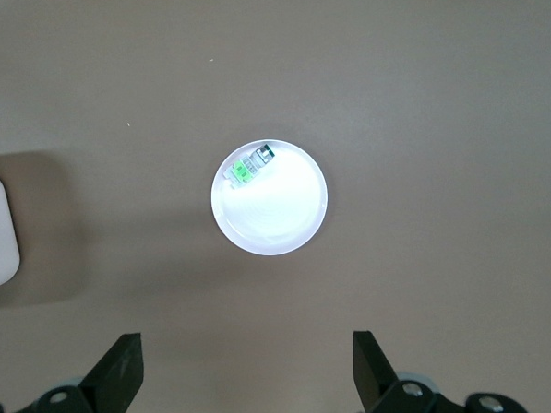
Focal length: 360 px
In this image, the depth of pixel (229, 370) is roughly 620mm.
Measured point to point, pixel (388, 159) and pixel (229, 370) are 450mm apart.
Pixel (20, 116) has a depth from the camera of 573mm.
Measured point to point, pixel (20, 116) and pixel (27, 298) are 308mm apart.
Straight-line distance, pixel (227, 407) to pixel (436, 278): 427mm.
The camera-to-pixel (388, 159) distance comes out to 576mm.
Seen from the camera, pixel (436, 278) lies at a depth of 598mm.
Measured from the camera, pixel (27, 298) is 608mm away.
